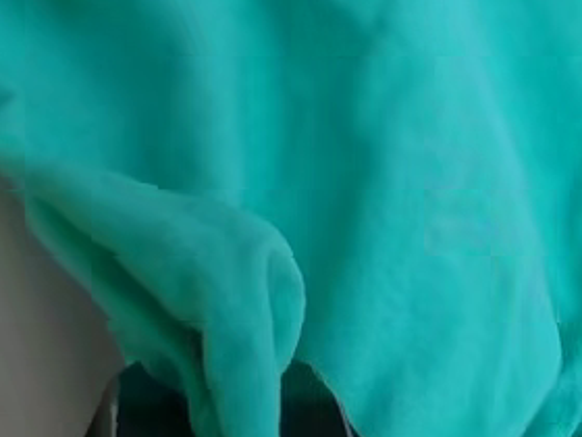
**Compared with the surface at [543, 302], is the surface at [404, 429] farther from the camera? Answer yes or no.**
No

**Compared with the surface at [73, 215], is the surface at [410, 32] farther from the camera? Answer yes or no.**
Yes

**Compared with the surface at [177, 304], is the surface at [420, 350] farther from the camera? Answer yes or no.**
Yes

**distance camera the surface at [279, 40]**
125 mm

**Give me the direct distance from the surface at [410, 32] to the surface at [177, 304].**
70 mm

